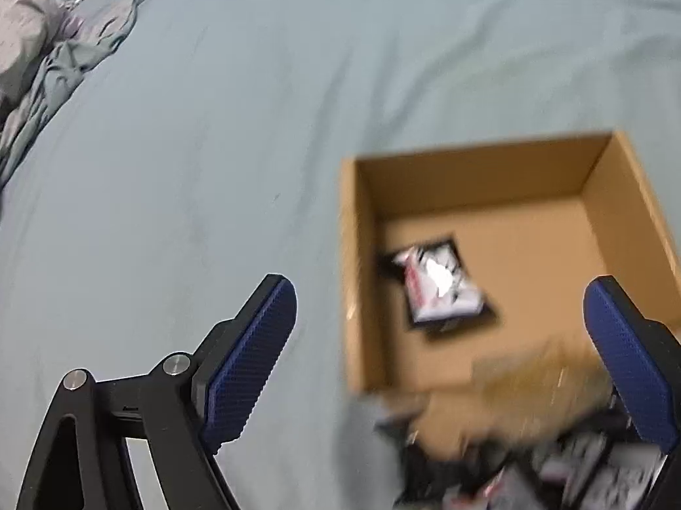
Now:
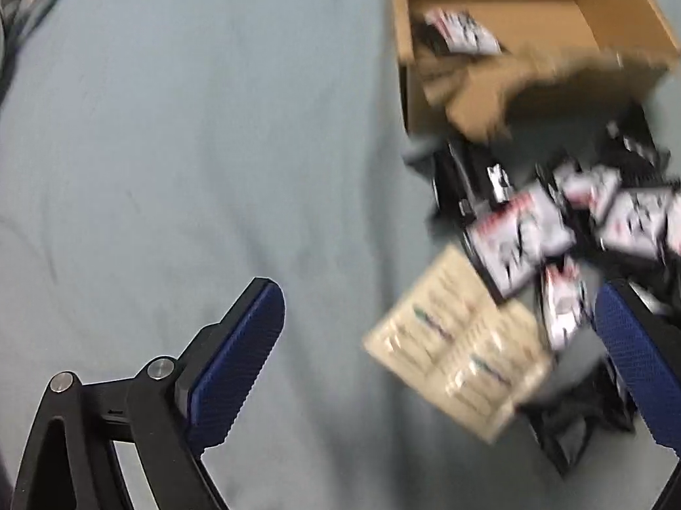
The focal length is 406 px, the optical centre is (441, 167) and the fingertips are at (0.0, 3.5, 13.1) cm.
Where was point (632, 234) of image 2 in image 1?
[606, 505]
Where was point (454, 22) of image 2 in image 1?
[428, 273]
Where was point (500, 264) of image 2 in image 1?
out of view
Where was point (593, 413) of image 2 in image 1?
out of view
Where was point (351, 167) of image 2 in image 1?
[322, 443]
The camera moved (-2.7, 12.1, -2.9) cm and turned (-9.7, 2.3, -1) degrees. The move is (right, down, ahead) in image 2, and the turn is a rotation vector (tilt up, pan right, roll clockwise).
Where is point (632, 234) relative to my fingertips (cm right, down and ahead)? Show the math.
Match in image 1: (606, 505)
Lens distortion: too large to triangulate
Estimated depth: about 21.1 cm
Right of the camera: about 10.9 cm
Down from the camera: about 3.8 cm
Offset = (right, down, depth) - fingertips = (10.9, 3.8, 21.1) - (0.0, 3.5, 13.1) = (10.9, 0.3, 8.0) cm
Between the fingers? no
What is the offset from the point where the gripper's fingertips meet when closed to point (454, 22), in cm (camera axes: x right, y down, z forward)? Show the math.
Match in image 1: (428, 273)
Lens distortion: small
Without the rotation = (428, 273) rotated by (9.7, -2.3, 1) degrees = (411, 202)
Disparity in y = 202 - 22 = 180 px
Pixels from centre = 202 - 167 = 35 px
Depth = (focal length * move down - pixels from centre * move ahead) / disparity = (406 * 12.1 - 35 * (-2.9)) / 180 = (4912.6 - (-101.5)) / 180 = 5014.1 / 180 = 27.9 cm
Right of the camera: about 1.0 cm
Down from the camera: about -10.4 cm
Offset = (right, down, depth) - fingertips = (1.0, -10.4, 27.9) - (0.0, 3.5, 13.1) = (1.0, -13.9, 14.8) cm
Between the fingers? no
